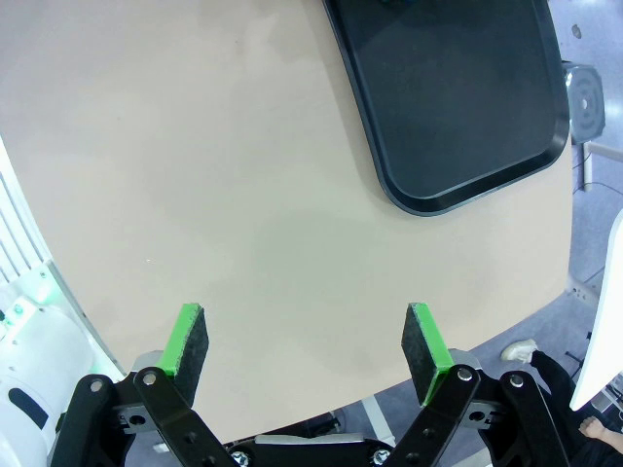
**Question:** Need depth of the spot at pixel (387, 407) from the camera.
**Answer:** Roughly 1709mm

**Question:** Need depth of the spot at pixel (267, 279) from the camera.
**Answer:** Roughly 332mm

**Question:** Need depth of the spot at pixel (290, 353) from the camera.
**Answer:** Roughly 371mm

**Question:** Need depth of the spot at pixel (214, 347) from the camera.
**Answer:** Roughly 348mm

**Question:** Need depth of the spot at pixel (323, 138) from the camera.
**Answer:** Roughly 293mm

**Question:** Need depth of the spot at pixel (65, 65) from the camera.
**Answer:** Roughly 218mm

